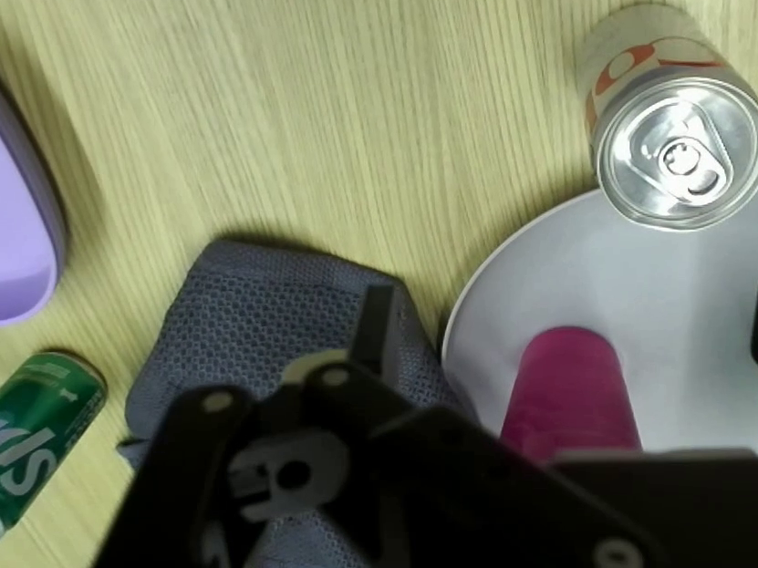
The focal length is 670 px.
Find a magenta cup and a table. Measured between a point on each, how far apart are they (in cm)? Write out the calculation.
Magenta cup: pixel (572, 386), depth ≈ 33.3 cm
Table: pixel (336, 111), depth ≈ 33.9 cm
Gap across the image ≈ 18.2 cm
Depth gap = 33.9 - 33.3 = 0.6 cm
Total distance = sqrt(gap across the image^2 + depth gap^2) = sqrt(18.2^2 + 0.6^2) = 18.2 cm
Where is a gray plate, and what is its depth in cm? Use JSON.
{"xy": [683, 294], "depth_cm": 36.2}
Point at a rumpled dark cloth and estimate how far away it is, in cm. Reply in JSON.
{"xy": [271, 312], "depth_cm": 37.5}
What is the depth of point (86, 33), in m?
0.34
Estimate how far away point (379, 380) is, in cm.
11.7
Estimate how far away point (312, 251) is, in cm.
38.3
